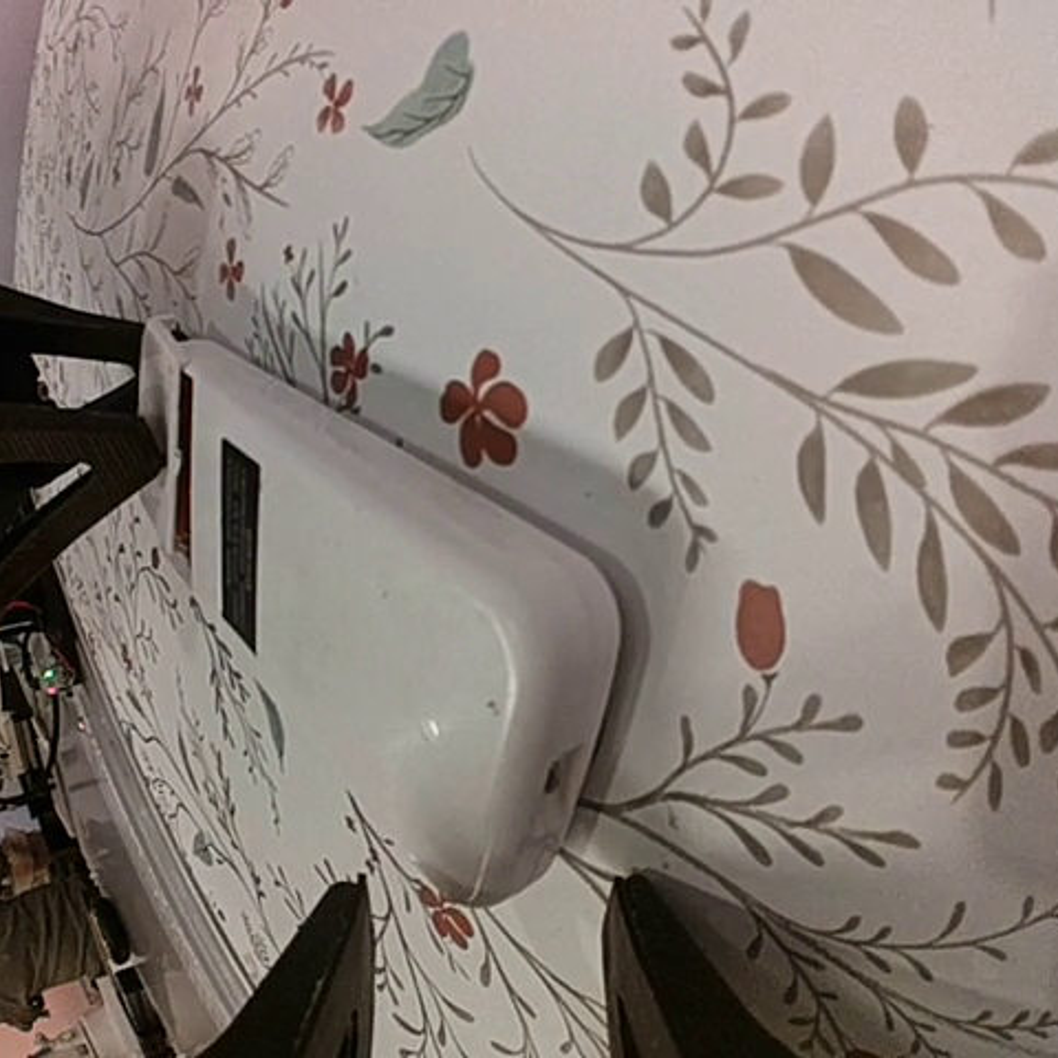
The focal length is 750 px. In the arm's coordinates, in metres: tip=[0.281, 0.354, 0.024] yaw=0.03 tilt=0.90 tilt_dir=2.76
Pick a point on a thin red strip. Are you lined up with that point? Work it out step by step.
Thin red strip: pixel (186, 455)
Where the gripper would land if lowered vertically: (489, 911)
Gap right in the image ~ -0.086 m
Gap up in the image ~ 0.062 m
Image right, in the arm's axes = (cos(yaw), sin(yaw)) = (cos(0.03), sin(0.03)) = (1.000, 0.030)
Image up, in the arm's axes = (-sin(yaw), cos(yaw)) = (-0.030, 1.000)
Move = gap right * image right + gap up * image up = -0.086 * (1.000, 0.030) + 0.062 * (-0.030, 1.000) = (-0.088, 0.059) m
Goal = tip + move = (0.281, 0.354) + (-0.088, 0.059) = (0.193, 0.413) m
Length of the move = sqrt((-0.088)**2 + 0.059**2) = 0.106 m
Lined up (within 0.02 m)? 0.106 >= 0.02, so no
